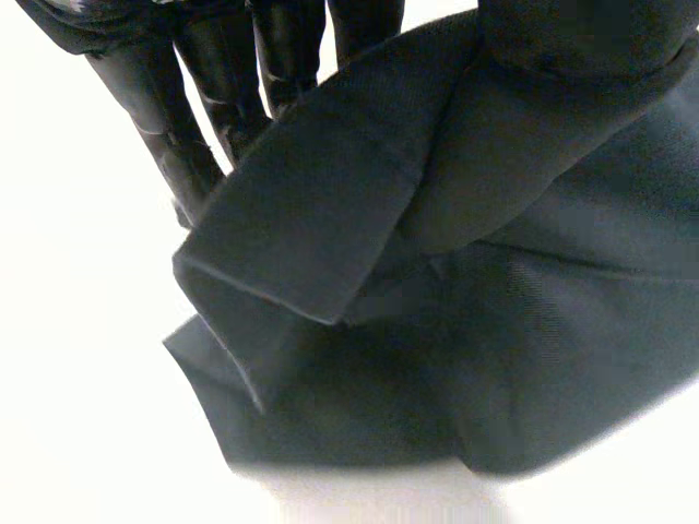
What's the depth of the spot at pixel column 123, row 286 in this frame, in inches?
12.4

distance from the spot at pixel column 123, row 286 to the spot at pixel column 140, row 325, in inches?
2.3

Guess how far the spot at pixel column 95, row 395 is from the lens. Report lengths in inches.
9.2

